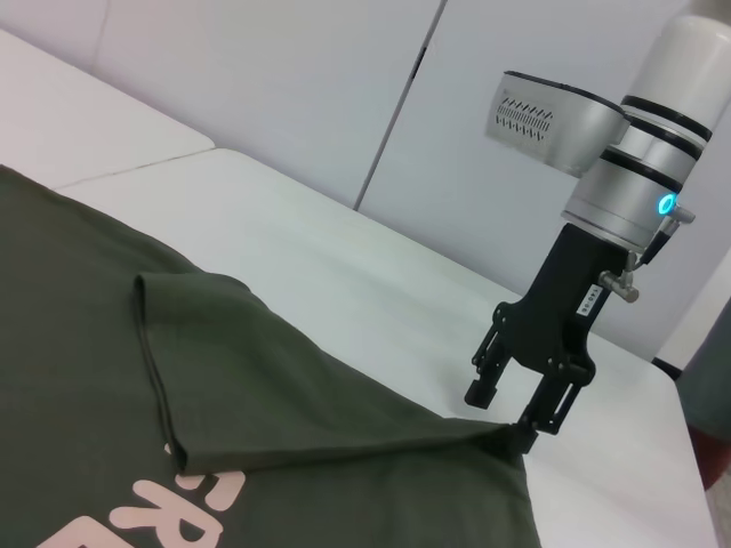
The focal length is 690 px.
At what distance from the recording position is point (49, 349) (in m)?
0.40

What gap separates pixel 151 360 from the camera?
0.42 metres

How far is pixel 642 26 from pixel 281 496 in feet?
1.89

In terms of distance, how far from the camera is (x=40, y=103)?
725 millimetres

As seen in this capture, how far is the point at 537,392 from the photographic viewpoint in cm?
46.0

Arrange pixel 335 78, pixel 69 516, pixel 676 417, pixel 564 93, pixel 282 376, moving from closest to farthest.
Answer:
pixel 69 516, pixel 564 93, pixel 282 376, pixel 676 417, pixel 335 78

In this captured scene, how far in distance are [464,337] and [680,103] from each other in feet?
0.97

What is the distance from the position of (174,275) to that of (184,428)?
0.13 metres

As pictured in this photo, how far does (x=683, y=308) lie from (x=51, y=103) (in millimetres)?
707

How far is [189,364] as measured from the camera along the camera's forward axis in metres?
0.43

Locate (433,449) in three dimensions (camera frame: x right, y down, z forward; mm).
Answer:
(50, 113, 460)

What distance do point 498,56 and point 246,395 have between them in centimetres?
48.3

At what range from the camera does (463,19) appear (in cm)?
73.1

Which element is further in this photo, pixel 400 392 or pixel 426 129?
pixel 426 129

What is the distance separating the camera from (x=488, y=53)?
0.73 meters

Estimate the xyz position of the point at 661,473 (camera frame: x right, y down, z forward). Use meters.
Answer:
(0.241, 0.155, 0.558)

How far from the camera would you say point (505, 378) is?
1.957 ft

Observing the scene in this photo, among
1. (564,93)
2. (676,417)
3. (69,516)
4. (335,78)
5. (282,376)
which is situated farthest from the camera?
(335,78)

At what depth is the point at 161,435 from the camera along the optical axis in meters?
0.37

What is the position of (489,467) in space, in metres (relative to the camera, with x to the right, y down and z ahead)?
(0.087, 0.126, 0.464)

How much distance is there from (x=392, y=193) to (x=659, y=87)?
16.86 inches

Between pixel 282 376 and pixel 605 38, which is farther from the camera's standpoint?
pixel 605 38

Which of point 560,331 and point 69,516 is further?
point 560,331
